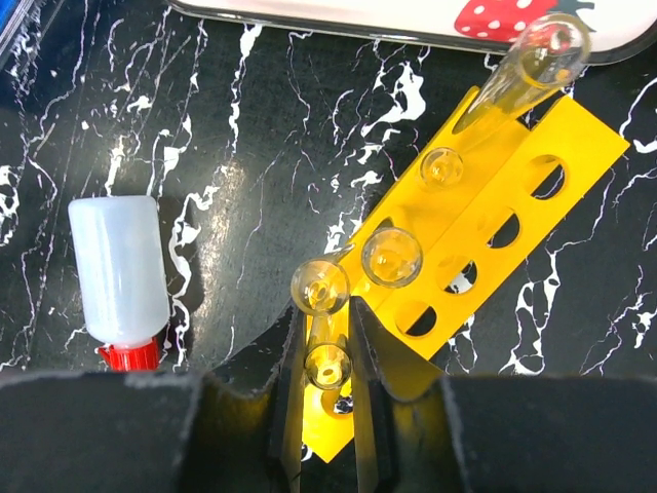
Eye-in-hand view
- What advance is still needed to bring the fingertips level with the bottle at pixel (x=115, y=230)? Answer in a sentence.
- The approach-axis offset between the TCP and the bottle at pixel (x=115, y=230) is 0.109 m.
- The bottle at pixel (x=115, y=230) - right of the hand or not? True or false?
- false
